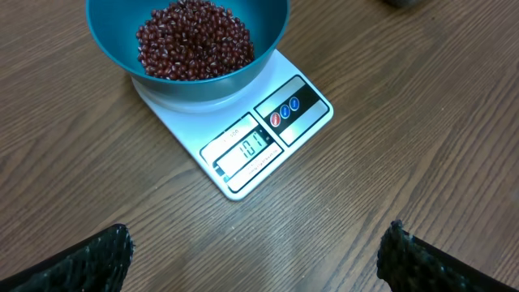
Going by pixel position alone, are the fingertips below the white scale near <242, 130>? Yes.
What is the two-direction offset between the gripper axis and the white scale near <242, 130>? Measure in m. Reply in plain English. In gripper coordinates, pointing the fingers straight at the white scale near <242, 130> calls for a shift of 0.019 m left and 0.032 m down.
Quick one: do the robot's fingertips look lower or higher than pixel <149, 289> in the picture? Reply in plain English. In the picture, the robot's fingertips appear higher than pixel <149, 289>.
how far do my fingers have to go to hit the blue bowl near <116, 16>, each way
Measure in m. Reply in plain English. Measured from the fingertips in the gripper frame, the blue bowl near <116, 16> lies 0.133 m left, 0.074 m up and 0.197 m forward.
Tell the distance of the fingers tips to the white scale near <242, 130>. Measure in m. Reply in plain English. The white scale near <242, 130> lies roughly 0.183 m from the fingertips.
